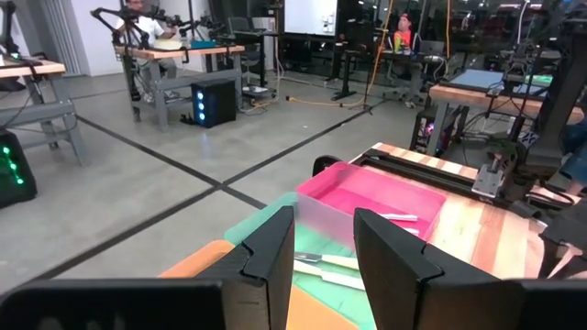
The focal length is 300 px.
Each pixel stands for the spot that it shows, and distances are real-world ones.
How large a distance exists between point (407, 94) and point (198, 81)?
9.462ft

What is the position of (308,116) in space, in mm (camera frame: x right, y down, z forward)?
(150, -632, 3695)

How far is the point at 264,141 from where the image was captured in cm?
299.8

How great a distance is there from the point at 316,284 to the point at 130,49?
320.1 centimetres

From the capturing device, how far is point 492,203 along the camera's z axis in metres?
0.681

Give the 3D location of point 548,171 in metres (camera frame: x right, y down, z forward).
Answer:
(0.523, 0.009, 0.608)

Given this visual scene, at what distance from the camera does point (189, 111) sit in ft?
11.604

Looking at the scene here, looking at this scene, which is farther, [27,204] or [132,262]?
[27,204]

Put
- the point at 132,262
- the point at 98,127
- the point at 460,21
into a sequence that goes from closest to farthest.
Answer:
the point at 132,262 → the point at 98,127 → the point at 460,21

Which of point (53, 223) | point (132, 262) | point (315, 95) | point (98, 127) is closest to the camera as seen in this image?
point (132, 262)

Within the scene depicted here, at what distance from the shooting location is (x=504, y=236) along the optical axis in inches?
22.90

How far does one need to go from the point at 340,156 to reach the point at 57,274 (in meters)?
2.146

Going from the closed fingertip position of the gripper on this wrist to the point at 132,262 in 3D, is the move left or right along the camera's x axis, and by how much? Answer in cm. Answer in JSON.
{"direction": "left", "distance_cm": 86.3}

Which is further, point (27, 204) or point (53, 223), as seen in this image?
point (27, 204)

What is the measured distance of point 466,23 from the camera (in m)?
3.545

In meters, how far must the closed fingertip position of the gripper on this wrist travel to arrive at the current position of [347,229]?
0.437

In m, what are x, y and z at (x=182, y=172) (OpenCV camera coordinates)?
(-0.915, 0.040, 2.388)

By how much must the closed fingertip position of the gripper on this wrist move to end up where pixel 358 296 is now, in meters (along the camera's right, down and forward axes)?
(0.083, 0.175, 0.336)

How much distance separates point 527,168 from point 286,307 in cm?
72.9

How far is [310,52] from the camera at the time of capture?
5.309 m

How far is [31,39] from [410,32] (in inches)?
213.37

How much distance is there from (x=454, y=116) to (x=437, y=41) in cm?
166.2

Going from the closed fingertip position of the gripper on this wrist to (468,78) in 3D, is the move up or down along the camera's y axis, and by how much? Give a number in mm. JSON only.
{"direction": "up", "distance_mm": 652}

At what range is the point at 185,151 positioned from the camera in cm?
273.9

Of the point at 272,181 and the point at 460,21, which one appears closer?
the point at 272,181

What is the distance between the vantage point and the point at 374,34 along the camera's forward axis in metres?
3.519

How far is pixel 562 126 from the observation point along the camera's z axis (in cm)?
57.9
